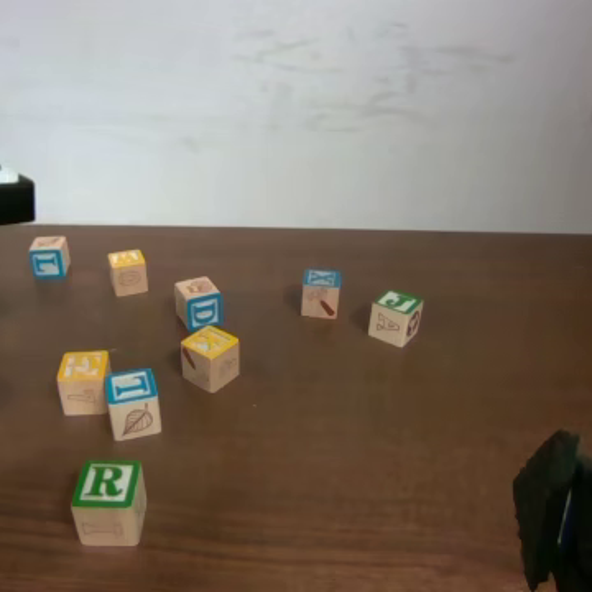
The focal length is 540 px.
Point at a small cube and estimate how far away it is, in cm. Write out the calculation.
Location: (397, 306)
Endpoints: (390, 343), (400, 293)
Apparent size = √((400 - 390)² + (343 - 293)²) = 51 px
Real size ≈ 4.0 cm
Distance = focal length × real size / apparent size = 540 × 4.0 / 51 = 42.4 cm
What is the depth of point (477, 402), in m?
0.360
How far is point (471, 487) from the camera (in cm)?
29.9
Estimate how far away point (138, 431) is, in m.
0.334
